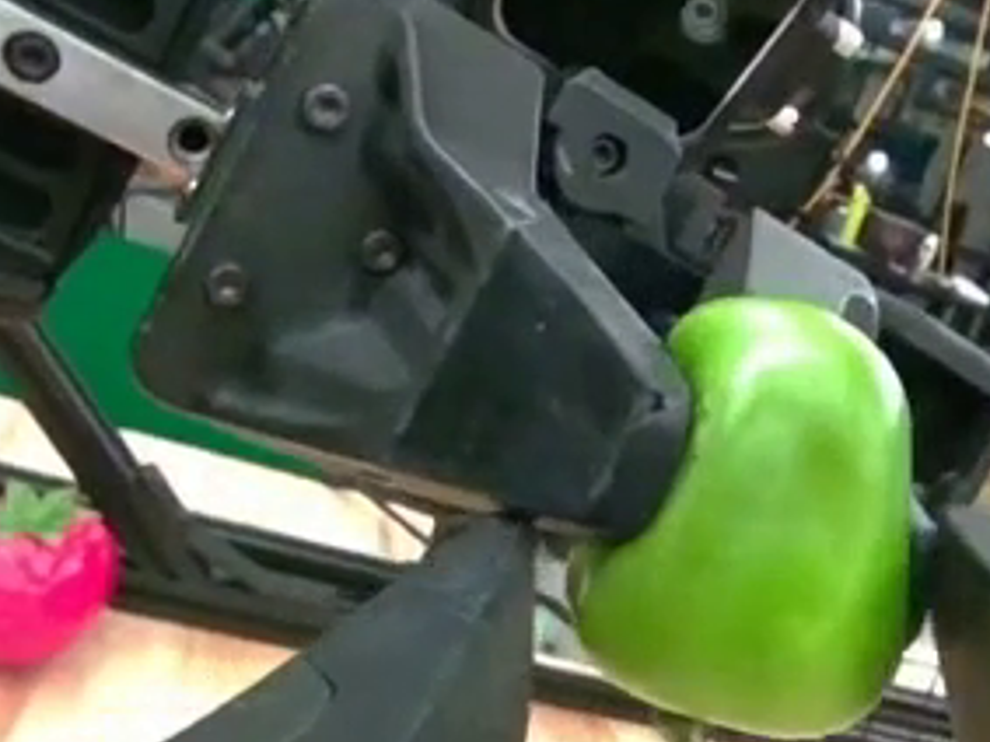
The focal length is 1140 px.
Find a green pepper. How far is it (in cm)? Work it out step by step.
Position in the image: (746, 607)
Edges: (689, 716), (855, 334)
Span in the image = sqrt((855 - 689)**2 + (716 - 334)**2) = 417 px
Actual span ~ 3.8 cm
Distance = focal length * actual span / span in the image = 1140 * 3.8 / 417 = 10.4 cm
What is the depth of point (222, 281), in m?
0.132
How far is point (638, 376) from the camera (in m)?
0.098
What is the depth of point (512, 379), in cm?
10.5
